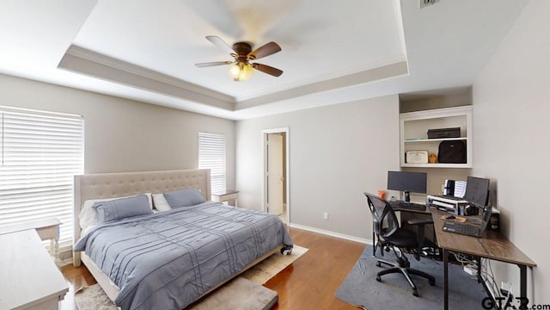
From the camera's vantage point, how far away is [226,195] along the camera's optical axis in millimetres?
4762

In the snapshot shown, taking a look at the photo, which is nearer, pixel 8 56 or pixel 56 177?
pixel 8 56

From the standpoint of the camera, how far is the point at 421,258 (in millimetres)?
3051

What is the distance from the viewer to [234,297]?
216 centimetres

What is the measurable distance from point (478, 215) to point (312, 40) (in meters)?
2.68

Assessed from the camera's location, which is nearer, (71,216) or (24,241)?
(24,241)

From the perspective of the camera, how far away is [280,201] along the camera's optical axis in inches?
220

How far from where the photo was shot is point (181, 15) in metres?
1.89

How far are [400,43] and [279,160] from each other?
3.74m

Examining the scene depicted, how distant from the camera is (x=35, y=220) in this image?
267cm

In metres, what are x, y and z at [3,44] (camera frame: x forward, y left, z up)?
(1.90, 2.41, 0.98)

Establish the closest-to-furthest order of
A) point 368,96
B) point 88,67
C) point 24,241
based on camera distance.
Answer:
point 24,241, point 88,67, point 368,96

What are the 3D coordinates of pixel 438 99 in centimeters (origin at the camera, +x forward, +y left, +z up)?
(343, -261, 88)

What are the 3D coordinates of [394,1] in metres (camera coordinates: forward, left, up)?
(1.69, -0.94, 1.21)

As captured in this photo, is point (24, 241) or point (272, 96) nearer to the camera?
point (24, 241)

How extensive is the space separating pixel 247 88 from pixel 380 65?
2.16 metres

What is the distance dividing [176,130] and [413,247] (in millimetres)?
4228

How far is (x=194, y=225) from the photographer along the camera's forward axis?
2758 mm

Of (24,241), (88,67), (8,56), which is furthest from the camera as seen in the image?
(88,67)

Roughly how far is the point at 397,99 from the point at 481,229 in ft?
6.97

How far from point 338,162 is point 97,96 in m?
4.02

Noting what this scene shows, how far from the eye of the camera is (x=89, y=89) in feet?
10.0

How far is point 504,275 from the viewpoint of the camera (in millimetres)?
1974
